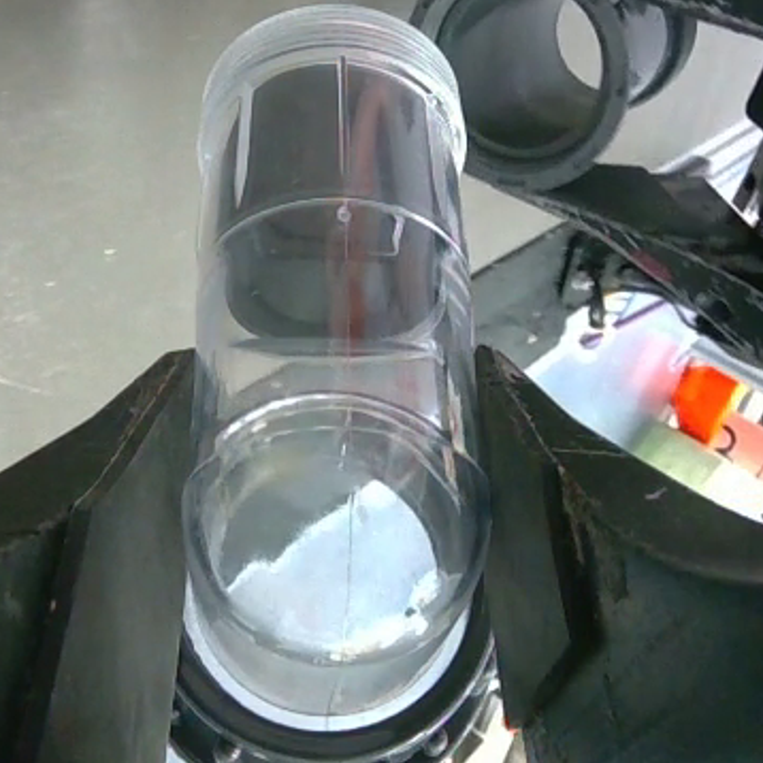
Q: Any idea how wide the translucent tube at (333, 497) is?
A: The translucent tube at (333, 497): about 42 mm.
Q: The translucent tube at (333, 497) length?
A: Roughly 123 mm at its longest.
Q: I'd like the distance from the camera to the translucent tube at (333, 497).
A: That's 110 mm.
